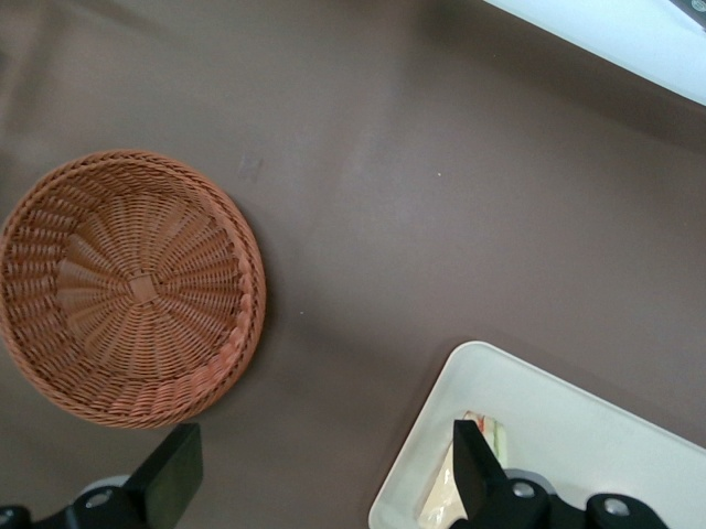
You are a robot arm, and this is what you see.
**Does the tray at 574,409 lie on the left-hand or right-hand side of the gripper? Reply in plain English.**
The side of the gripper that the tray at 574,409 is on is the right.

**Could you estimate how far the sandwich at 496,432 is from the fingertips of the gripper? Reply in plain English.**
The sandwich at 496,432 is located 39.4 cm from the end effector's fingertips.

**Tell the distance of the fingers tips to the basket at 132,287. Reply in plain English.**
Straight-line range from the fingertips to the basket at 132,287: 41.4 cm.

**Tell me the distance from the viewpoint to the tray at 574,409. Reply in plain English.**
The depth of the tray at 574,409 is 49.0 cm.

